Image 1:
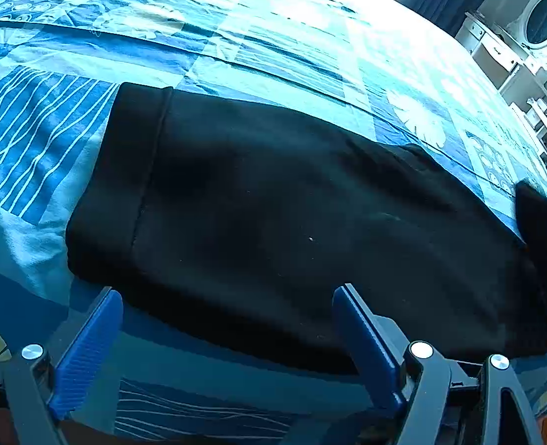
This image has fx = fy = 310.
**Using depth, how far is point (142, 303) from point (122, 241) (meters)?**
0.037

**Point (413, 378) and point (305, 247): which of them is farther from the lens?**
point (305, 247)

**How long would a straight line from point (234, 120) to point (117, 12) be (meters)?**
0.309

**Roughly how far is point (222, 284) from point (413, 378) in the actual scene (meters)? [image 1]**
0.117

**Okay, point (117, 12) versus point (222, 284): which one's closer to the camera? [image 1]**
point (222, 284)

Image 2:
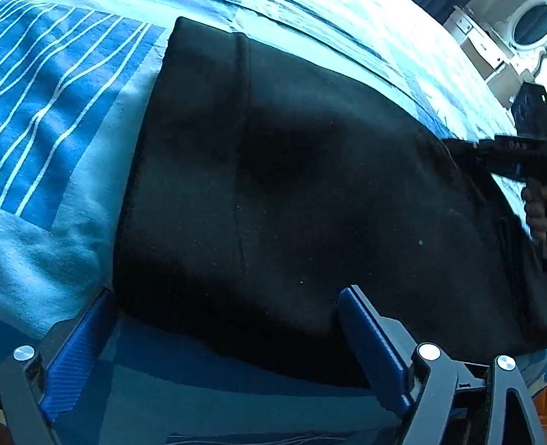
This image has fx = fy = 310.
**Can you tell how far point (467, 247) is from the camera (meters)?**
0.198

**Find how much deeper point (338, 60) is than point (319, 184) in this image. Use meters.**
0.135

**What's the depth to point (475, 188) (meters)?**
0.262

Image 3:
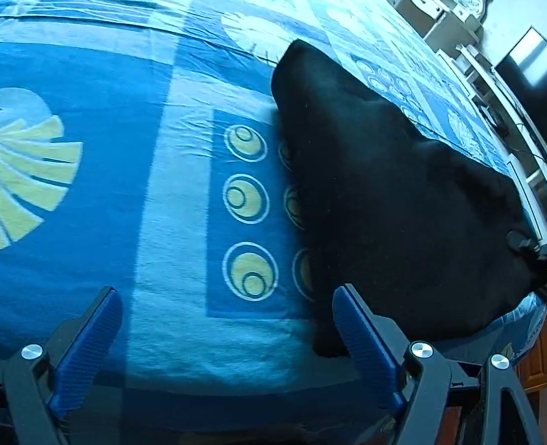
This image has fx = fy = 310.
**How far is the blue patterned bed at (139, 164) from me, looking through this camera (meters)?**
0.175

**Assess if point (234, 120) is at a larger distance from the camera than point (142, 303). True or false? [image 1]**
True

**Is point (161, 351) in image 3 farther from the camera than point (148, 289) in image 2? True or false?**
True

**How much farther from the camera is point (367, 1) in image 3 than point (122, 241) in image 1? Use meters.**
0.729

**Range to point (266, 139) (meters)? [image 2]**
0.130

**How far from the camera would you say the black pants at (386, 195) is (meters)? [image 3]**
0.192

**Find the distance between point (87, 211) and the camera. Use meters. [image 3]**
0.146

